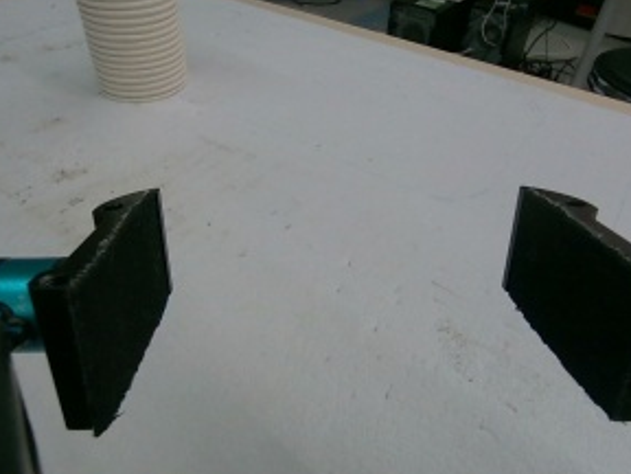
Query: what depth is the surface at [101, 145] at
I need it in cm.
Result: About 32.1 centimetres.
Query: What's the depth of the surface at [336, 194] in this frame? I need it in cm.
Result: About 29.2 centimetres.
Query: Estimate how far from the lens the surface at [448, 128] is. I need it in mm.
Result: About 357 millimetres.
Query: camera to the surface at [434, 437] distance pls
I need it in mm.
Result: About 181 millimetres.
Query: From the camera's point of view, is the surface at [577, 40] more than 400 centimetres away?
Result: No.
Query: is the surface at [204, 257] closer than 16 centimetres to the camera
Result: No.
